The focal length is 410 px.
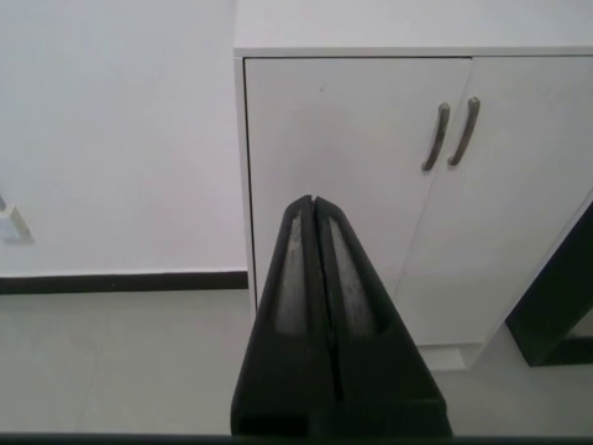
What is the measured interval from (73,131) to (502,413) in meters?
1.159

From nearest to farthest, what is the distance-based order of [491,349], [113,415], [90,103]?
[90,103]
[113,415]
[491,349]

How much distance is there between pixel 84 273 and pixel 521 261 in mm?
1050

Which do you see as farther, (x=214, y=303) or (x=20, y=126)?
(x=214, y=303)

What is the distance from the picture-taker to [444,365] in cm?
103.7

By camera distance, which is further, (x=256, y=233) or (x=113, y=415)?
(x=113, y=415)

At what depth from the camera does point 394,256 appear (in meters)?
0.684

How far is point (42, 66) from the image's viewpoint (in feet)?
2.330

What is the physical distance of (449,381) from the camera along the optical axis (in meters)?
1.023

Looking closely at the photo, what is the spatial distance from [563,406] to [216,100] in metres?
1.084

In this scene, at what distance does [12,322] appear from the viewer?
106.6 centimetres

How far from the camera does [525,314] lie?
3.439 feet

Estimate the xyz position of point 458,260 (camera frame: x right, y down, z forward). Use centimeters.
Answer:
(28.1, 6.6, 71.4)

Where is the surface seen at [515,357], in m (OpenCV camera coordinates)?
(0.576, 0.357, 1.080)

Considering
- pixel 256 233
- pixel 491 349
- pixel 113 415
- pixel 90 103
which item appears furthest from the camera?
pixel 491 349

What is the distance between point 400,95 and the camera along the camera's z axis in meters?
0.478

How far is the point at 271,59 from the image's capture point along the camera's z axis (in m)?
0.430

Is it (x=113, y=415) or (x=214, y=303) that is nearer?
(x=113, y=415)

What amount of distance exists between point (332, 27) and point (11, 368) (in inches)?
43.02

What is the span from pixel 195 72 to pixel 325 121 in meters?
0.366

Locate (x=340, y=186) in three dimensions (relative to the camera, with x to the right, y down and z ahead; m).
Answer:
(0.059, -0.050, 0.562)

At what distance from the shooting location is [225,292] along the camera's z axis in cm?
116.2

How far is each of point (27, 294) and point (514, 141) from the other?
124.8 cm
